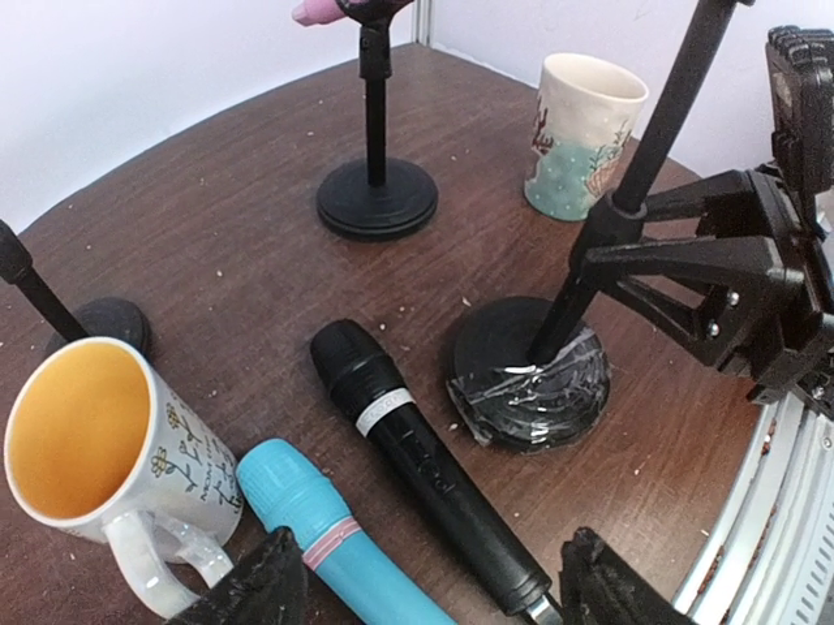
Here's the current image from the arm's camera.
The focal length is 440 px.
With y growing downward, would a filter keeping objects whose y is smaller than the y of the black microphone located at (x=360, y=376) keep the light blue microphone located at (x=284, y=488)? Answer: No.
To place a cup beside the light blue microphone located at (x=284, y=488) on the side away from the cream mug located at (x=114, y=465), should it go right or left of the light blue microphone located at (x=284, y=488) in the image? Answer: Right.
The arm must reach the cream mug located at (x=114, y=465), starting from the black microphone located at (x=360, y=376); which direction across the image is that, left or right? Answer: Left.
